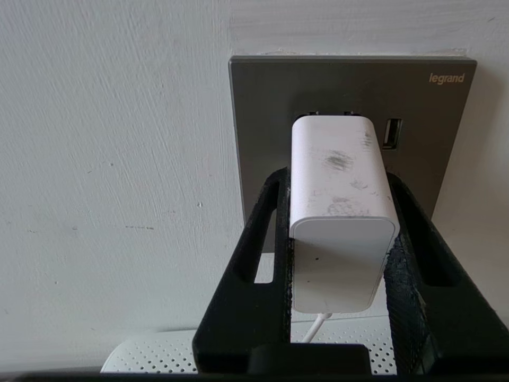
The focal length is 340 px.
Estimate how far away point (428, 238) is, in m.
0.097
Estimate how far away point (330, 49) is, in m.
0.123
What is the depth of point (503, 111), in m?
0.141
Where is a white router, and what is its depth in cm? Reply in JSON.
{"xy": [155, 352], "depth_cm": 19.7}
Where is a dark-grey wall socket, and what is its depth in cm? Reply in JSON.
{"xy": [272, 105], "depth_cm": 12.5}
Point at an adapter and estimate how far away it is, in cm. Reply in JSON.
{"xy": [342, 222], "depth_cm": 9.4}
